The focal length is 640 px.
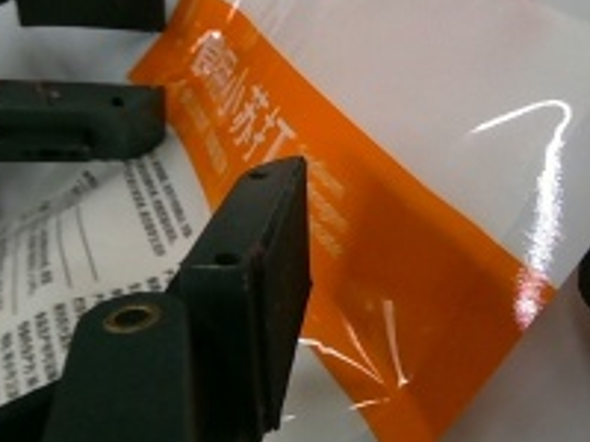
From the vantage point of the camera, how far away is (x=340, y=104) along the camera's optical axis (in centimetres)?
12.6

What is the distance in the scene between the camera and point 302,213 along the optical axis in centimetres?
9.5

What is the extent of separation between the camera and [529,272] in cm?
8.1

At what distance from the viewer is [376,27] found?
12.4cm

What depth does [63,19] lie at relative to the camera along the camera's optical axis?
18.9 centimetres

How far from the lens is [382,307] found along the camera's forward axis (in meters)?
0.104

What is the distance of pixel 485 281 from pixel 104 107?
0.335 feet

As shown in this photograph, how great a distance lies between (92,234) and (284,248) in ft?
0.298

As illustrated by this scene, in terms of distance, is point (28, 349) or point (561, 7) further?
point (28, 349)

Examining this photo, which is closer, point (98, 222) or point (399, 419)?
point (399, 419)

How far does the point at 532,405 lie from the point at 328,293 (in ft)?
0.136

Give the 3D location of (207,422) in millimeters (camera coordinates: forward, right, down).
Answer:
(78, -10, 23)

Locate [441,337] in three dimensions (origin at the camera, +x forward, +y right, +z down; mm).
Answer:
(100, 23, 18)

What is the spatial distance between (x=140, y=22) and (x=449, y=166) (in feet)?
0.400

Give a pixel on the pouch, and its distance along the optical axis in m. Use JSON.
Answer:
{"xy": [402, 83], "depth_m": 0.116}

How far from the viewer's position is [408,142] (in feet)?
0.365

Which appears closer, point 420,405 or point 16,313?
point 420,405

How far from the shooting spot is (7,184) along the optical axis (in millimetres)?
222
